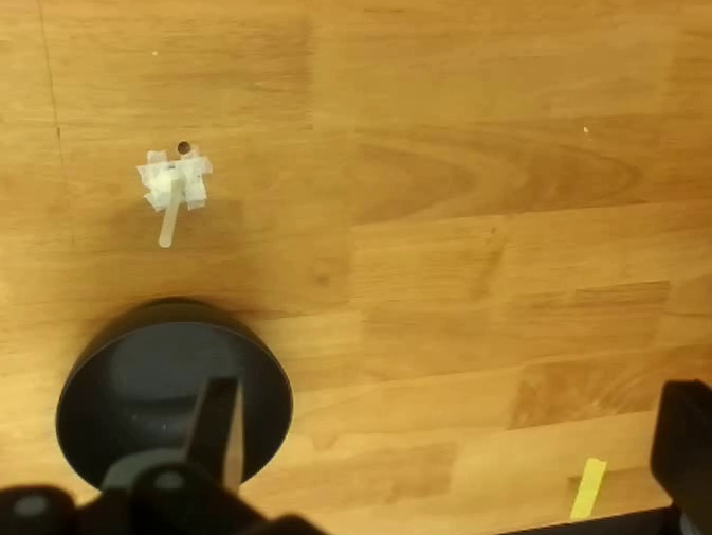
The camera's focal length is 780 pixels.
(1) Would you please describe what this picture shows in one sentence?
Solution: A wooden surface is seen from above, with a black bowl at the lower left, a patch of whitish tape with a small pale stick above it, a yellow strip at the lower right, and dark gripper parts along the bottom edge.
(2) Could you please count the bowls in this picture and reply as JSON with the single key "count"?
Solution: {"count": 1}
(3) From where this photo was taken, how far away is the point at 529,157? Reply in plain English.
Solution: The point at 529,157 sits 60.2 cm from the camera.
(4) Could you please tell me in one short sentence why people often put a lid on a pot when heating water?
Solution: A lid traps heat, so the water boils sooner.
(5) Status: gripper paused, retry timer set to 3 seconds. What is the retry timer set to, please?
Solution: The retry timer is set to 3 seconds.
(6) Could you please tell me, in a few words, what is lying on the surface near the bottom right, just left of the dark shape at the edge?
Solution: A short yellow strip, like tape
